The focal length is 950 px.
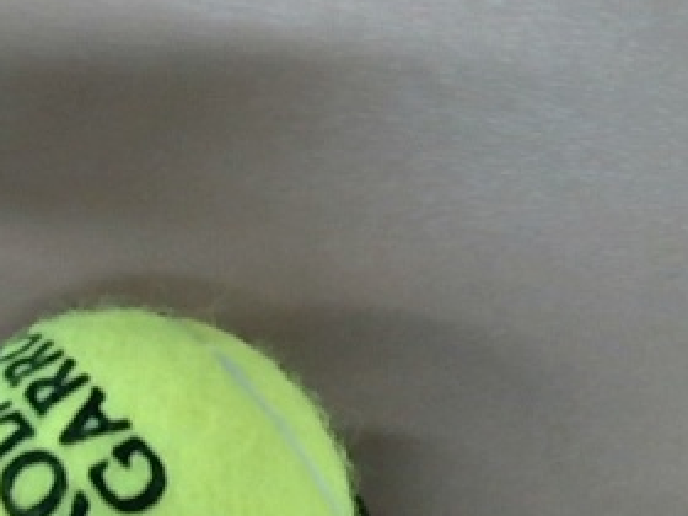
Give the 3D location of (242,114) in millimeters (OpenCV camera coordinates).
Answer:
(-18, -25, 166)

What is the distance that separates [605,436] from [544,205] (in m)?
0.044

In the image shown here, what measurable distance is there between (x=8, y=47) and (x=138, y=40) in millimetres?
23

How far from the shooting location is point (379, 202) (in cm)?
17.1

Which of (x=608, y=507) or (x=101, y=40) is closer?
(x=101, y=40)

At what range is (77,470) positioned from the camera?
4.16 inches

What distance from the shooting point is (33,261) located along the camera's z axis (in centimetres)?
16.7

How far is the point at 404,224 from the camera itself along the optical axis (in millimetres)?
172

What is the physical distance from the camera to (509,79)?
0.558 feet

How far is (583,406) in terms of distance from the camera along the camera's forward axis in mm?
181

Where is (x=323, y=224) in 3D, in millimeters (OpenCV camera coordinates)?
(-4, -6, 171)

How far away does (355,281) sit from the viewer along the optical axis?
0.173 metres

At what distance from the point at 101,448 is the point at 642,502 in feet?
0.375

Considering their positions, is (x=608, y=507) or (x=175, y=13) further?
(x=608, y=507)

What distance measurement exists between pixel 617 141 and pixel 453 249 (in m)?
0.034

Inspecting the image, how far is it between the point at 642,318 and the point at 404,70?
6.1 centimetres

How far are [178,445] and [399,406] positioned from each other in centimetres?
7.4

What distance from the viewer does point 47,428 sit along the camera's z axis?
10.8 centimetres

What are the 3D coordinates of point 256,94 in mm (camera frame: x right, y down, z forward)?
(-16, -29, 166)

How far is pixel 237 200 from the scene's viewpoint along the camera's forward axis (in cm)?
16.9
